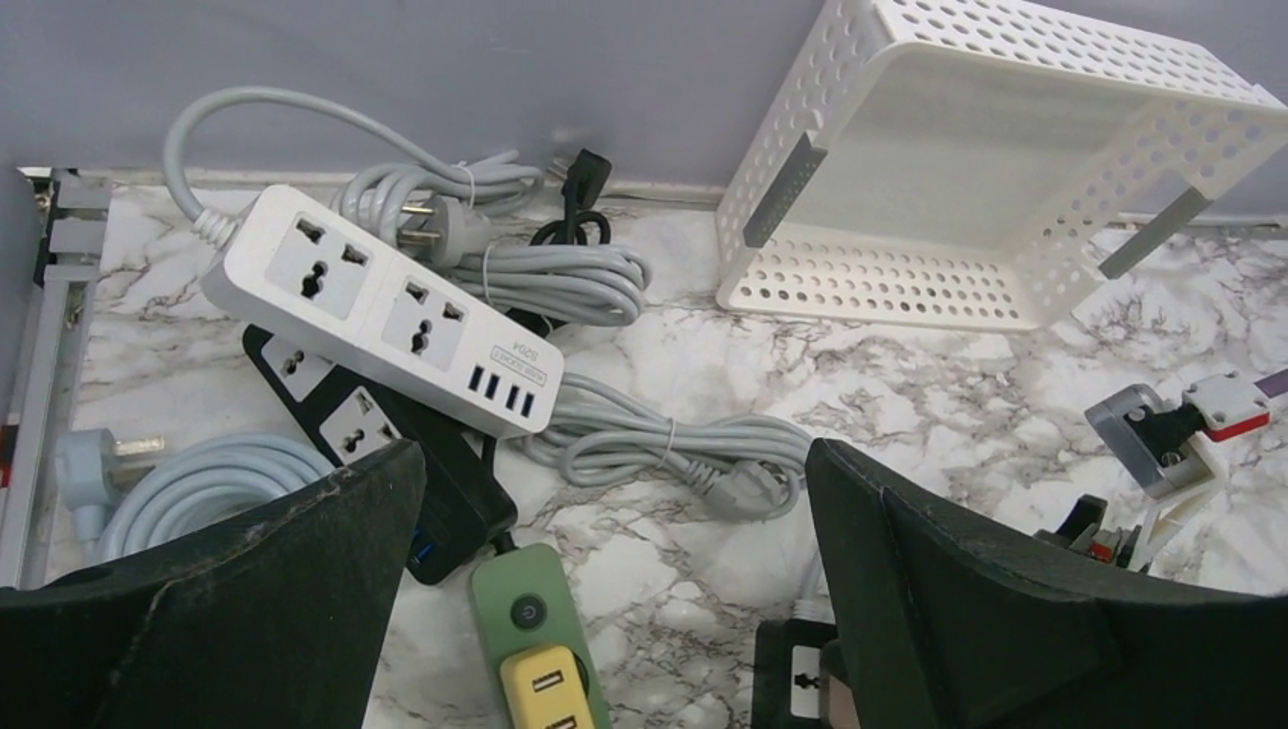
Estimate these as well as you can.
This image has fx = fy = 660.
the white perforated basket camera distance	43.7 centimetres
the white power strip at column 306, row 277 grasp width	5.5 centimetres
the white power strip at column 306, row 277 length estimate	15.8 centimetres
